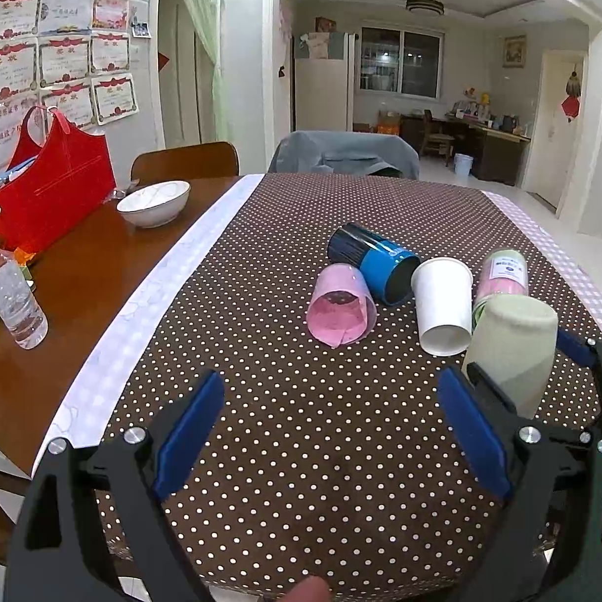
**Determine whether the pink cup at (342, 312) is narrower than 4.6 in. Reply YES or NO.**
YES.

**Which is closest to the camera between the white paper cup at (442, 305) and the blue can at (374, 268)?**
The white paper cup.

**depth of the pink cup at (342, 312)**
~11.6 in.

**camera to the pink-and-green tube at (500, 276) distance pls**
~12.0 in.

